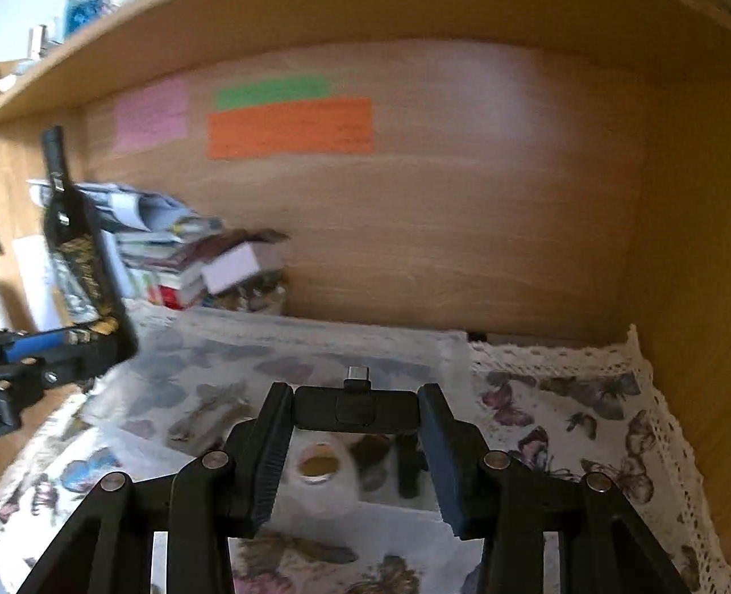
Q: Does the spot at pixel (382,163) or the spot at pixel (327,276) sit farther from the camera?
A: the spot at pixel (327,276)
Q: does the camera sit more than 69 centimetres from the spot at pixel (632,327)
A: no
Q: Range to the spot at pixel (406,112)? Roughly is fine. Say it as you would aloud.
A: thirty-two centimetres
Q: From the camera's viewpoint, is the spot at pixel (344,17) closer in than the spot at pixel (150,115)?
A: yes
